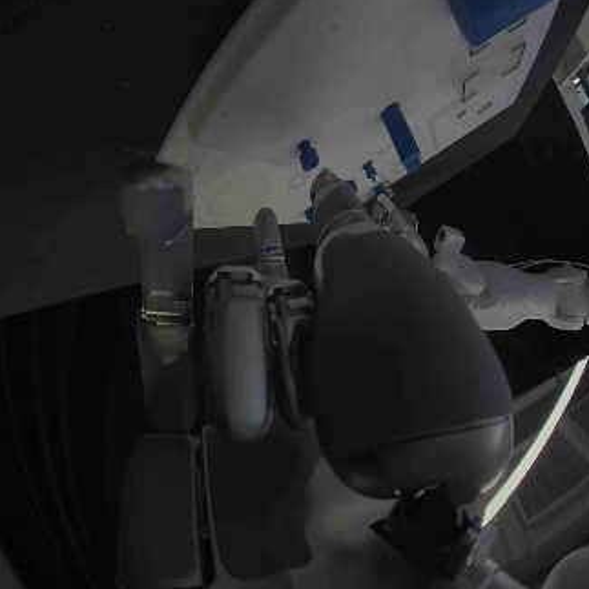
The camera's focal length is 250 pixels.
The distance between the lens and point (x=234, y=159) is 16.4 cm.
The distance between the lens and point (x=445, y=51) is 12.3 cm.
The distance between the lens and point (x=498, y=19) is 6.3 cm.
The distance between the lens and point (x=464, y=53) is 12.1 cm.
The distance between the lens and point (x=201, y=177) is 16.6 cm.
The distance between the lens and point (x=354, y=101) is 13.3 cm.
